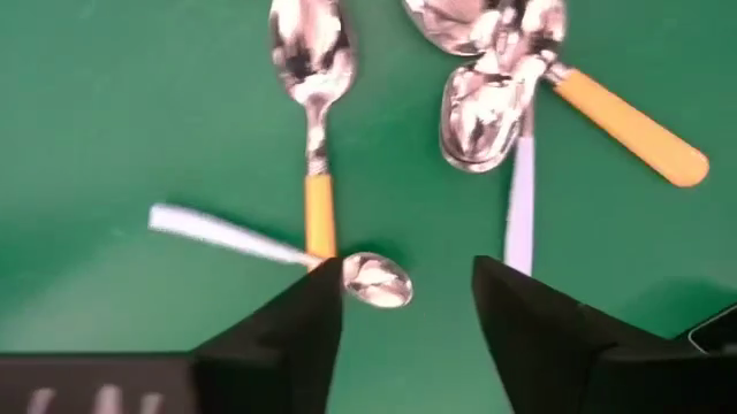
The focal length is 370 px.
- Which side edge of the frame is the orange handle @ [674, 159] closest to: right or left?
= right
- To centre the orange handle in the frame, would a left or right pan of the camera help?
= right
